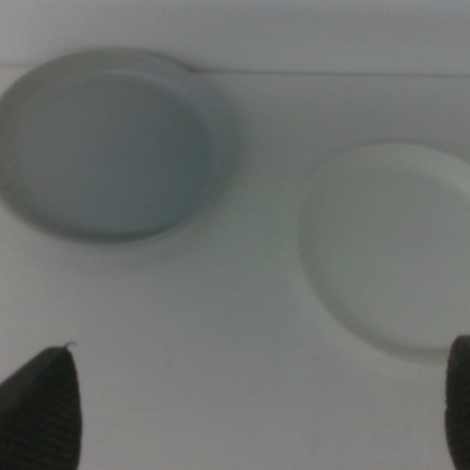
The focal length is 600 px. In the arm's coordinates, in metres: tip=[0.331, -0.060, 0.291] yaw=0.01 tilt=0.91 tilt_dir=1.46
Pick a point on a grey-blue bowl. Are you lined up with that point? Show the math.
Grey-blue bowl: pixel (101, 143)
Spot straight below the gripper: below the image
Offset right in the image ≈ -0.078 m
Offset up in the image ≈ 0.273 m
Image right, in the arm's axes = (cos(yaw), sin(yaw)) = (cos(0.01), sin(0.01)) = (1.000, 0.010)
Image up, in the arm's axes = (-sin(yaw), cos(yaw)) = (-0.010, 1.000)
Move = offset right · image right + offset up · image up = -0.078 · (1.000, 0.010) + 0.273 · (-0.010, 1.000) = (-0.081, 0.272) m
New position = tip + move = (0.331, -0.060) + (-0.081, 0.272) = (0.250, 0.212) m
Distance to move = √((-0.081)² + 0.272²) = 0.284 m
Lined up (within 0.02 m)? 0.284 ≥ 0.02, so no
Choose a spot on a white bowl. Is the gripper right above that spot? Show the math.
White bowl: pixel (420, 246)
Spot straight below the gripper: below the image
Offset right in the image ≈ 0.171 m
Offset up in the image ≈ 0.182 m
Image right, in the arm's axes = (cos(yaw), sin(yaw)) = (cos(0.01), sin(0.01)) = (1.000, 0.010)
Image up, in the arm's axes = (-sin(yaw), cos(yaw)) = (-0.010, 1.000)
Move = offset right · image right + offset up · image up = 0.171 · (1.000, 0.010) + 0.182 · (-0.010, 1.000) = (0.169, 0.184) m
New position = tip + move = (0.331, -0.060) + (0.169, 0.184) = (0.500, 0.124) m
Distance to move = √(0.169² + 0.184²) = 0.250 m
Lined up (within 0.02 m)? 0.250 ≥ 0.02, so no
